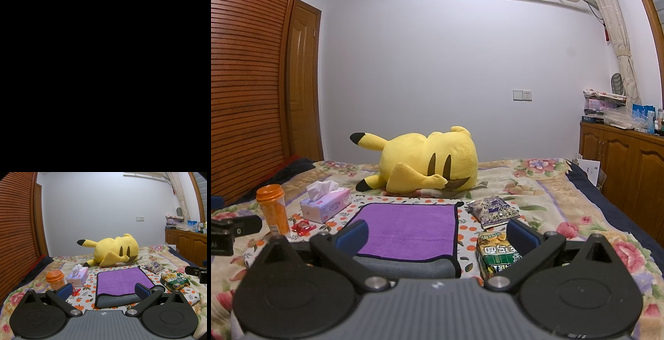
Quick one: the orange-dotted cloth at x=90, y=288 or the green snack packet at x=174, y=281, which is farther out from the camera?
orange-dotted cloth
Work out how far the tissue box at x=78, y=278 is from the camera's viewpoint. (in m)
0.488
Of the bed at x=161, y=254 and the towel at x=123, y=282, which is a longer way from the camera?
bed
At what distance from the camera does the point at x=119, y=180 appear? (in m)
1.403
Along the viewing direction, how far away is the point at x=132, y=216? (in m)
1.670
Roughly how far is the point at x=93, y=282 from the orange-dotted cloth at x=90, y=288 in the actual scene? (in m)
0.062
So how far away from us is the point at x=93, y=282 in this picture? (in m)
0.542
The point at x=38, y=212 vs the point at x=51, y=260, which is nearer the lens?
point at x=51, y=260
